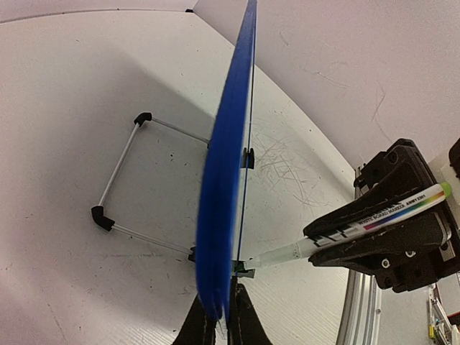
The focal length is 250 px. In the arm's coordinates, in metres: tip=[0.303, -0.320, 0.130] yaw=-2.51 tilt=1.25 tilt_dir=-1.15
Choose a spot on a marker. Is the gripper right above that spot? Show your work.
Marker: pixel (420, 201)
Going straight down, the gripper lands at: (141, 316)
Offset right in the picture ≈ 0.082 m
Offset up in the picture ≈ 0.032 m
Picture right, in the arm's axes = (cos(yaw), sin(yaw)) = (cos(-2.51), sin(-2.51)) = (-0.807, -0.590)
Picture up, in the arm's axes = (-sin(yaw), cos(yaw)) = (0.590, -0.807)
Move = offset right × picture right + offset up × picture up = 0.082 × (-0.807, -0.590) + 0.032 × (0.590, -0.807) = (-0.047, -0.074) m
Goal = tip + move = (0.303, -0.320) + (-0.047, -0.074) = (0.256, -0.394) m
Distance to move = √((-0.047)² + (-0.074)²) = 0.088 m
Lined up (within 0.02 m)? 0.088 ≥ 0.02, so no
